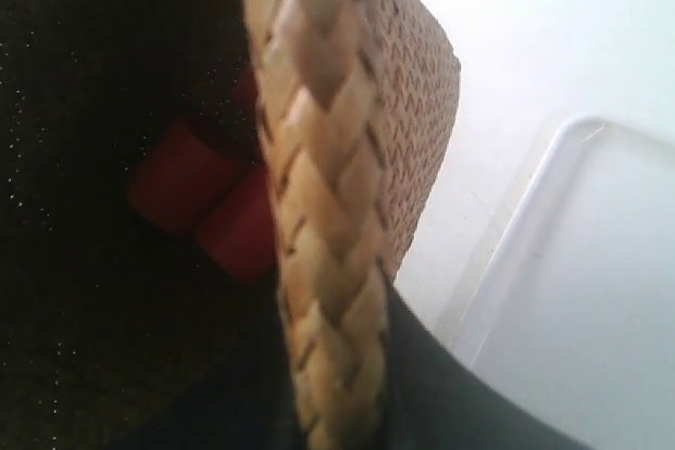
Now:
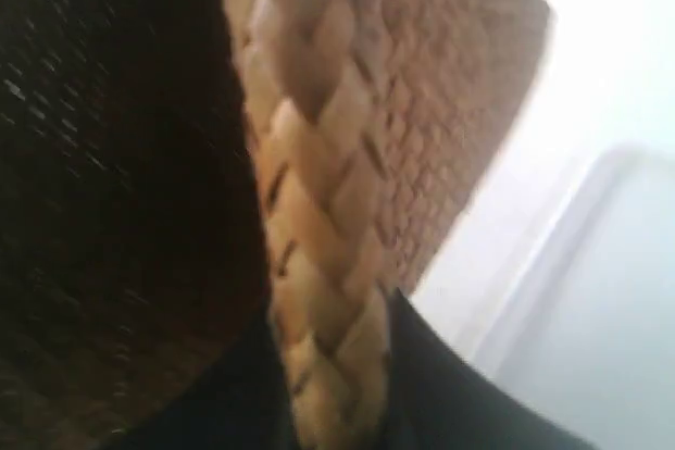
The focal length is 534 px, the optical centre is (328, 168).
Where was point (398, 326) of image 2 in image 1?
on the gripper
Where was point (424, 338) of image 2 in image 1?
on the gripper
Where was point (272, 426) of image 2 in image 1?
on the gripper
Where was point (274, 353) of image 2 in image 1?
on the gripper
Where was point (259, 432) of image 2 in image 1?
on the gripper
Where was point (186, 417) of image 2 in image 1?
on the gripper
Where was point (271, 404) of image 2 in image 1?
on the gripper
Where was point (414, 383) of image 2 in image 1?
on the gripper
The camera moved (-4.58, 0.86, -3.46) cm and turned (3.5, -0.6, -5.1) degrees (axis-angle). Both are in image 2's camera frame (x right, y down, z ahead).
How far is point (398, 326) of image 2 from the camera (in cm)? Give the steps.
Match in image 1: it moves with the camera, so can't triangulate
Estimated depth ~ 8.5 cm
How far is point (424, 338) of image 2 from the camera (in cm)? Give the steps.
Match in image 1: it moves with the camera, so can't triangulate
Estimated depth ~ 8.3 cm
